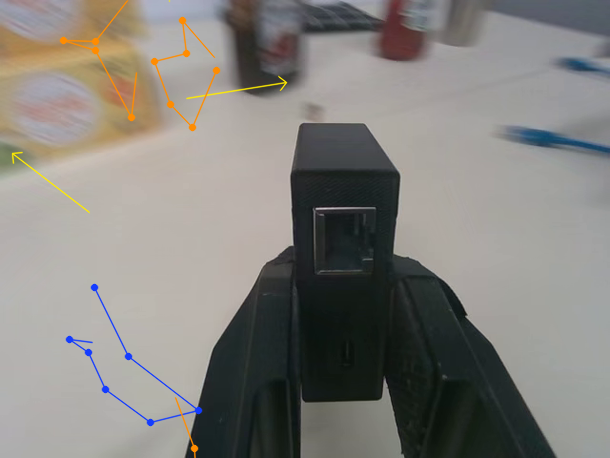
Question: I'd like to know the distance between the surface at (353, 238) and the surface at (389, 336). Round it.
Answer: 2 cm

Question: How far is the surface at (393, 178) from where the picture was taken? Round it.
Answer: 7 cm

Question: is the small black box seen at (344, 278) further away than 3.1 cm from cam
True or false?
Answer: true

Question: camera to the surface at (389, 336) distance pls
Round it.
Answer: 8 cm

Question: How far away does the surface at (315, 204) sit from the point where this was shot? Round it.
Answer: 7 cm

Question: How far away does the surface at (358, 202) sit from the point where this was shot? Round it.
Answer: 7 cm

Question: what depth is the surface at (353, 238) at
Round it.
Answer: 7 cm

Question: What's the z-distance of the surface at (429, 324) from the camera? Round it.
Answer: 6 cm

